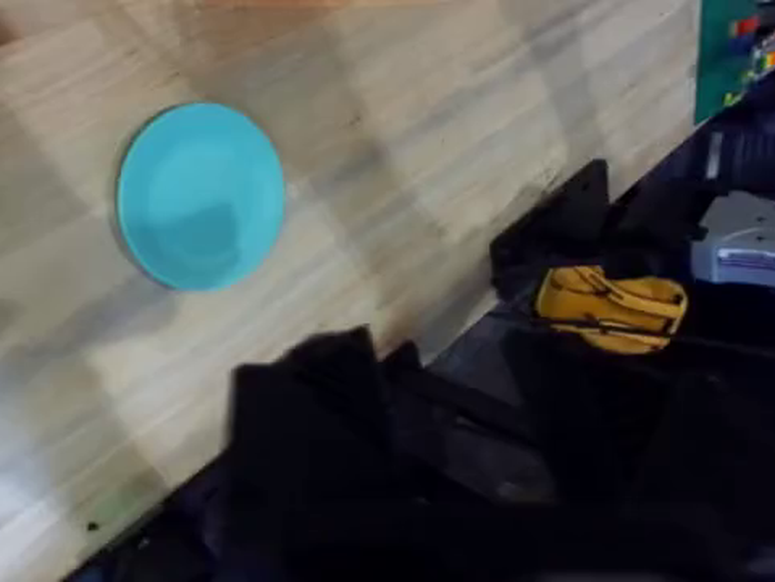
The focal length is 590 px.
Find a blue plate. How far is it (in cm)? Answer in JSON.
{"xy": [202, 170], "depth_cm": 36.4}
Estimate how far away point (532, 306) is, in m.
0.609
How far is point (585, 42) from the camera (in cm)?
58.9
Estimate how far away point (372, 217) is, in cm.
46.7
